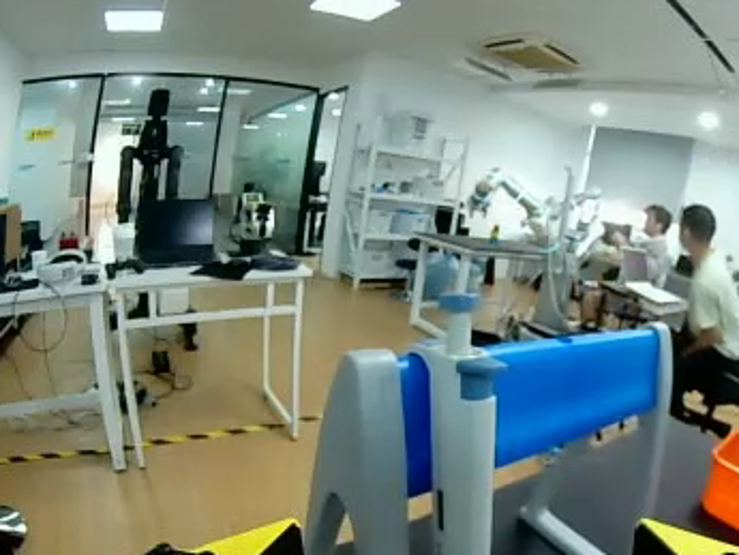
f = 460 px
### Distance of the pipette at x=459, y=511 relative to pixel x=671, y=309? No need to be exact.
About 248 centimetres.

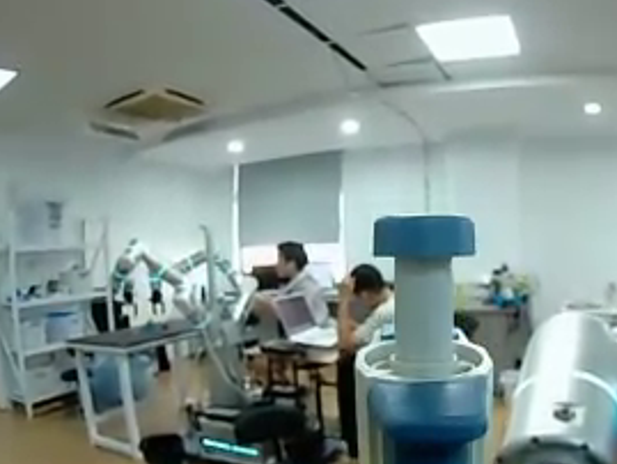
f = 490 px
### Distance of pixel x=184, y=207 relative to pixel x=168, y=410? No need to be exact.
About 296 centimetres.

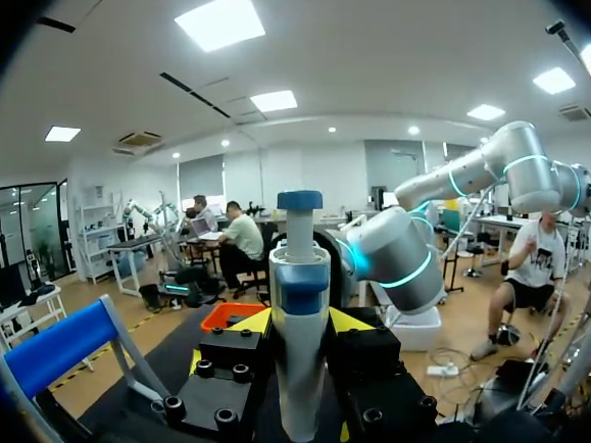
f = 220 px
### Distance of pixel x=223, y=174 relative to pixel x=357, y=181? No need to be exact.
About 356 centimetres.

